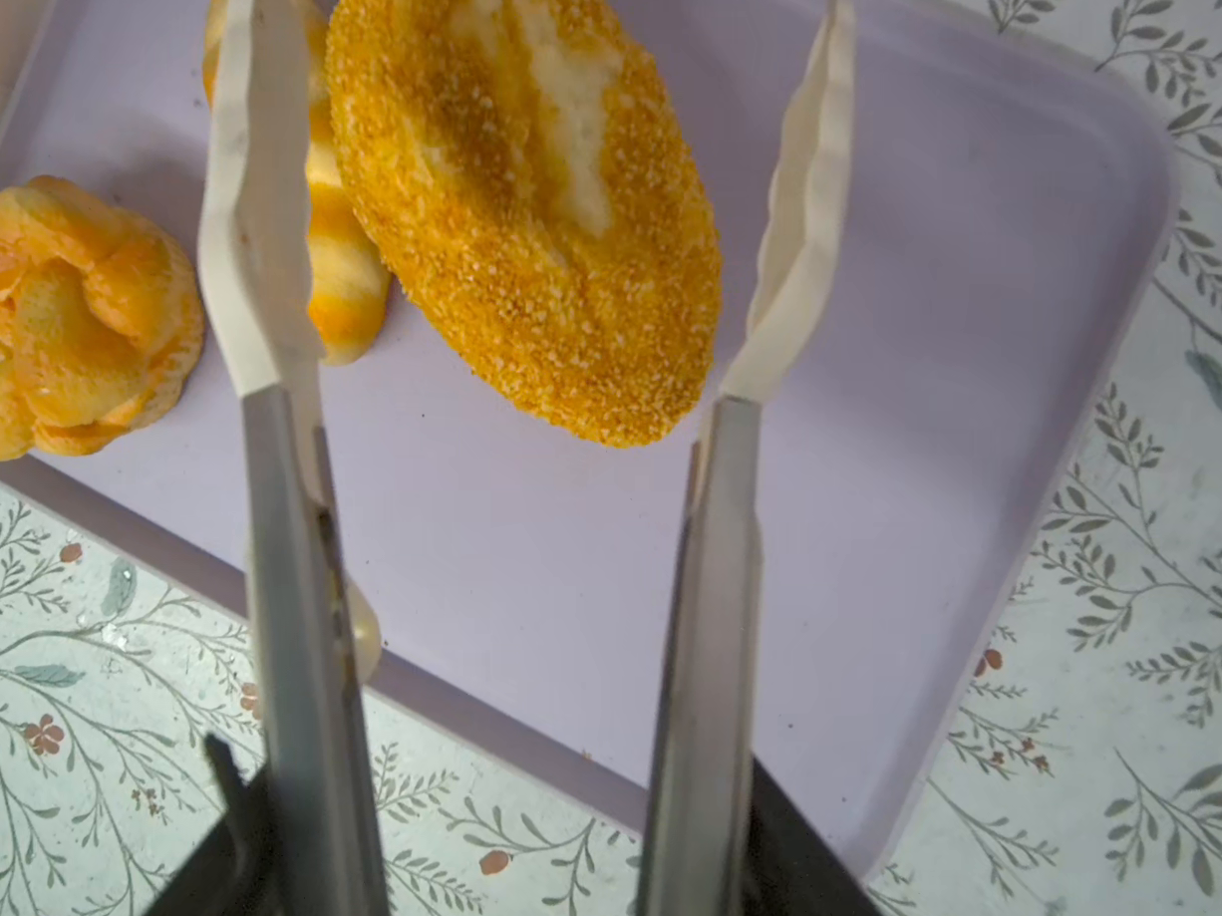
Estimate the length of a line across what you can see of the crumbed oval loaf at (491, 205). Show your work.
Physical span ≈ 9.1 cm
Opposite edges: (399, 279), (658, 72)
Span in the image = √((658 - 399)² + (279 - 72)²) = 332 px
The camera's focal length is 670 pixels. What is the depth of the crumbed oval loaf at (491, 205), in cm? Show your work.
Distance = focal length × physical span / span in the image = 670 × 9.1 / 332 = 18.4 cm
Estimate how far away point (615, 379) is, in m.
0.179
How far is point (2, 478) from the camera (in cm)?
24.7
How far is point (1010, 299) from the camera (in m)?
0.222
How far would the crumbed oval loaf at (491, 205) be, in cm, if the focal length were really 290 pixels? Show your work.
Distance = focal length × physical span / span in the image = 290 × 9.1 / 332 = 7.9 cm
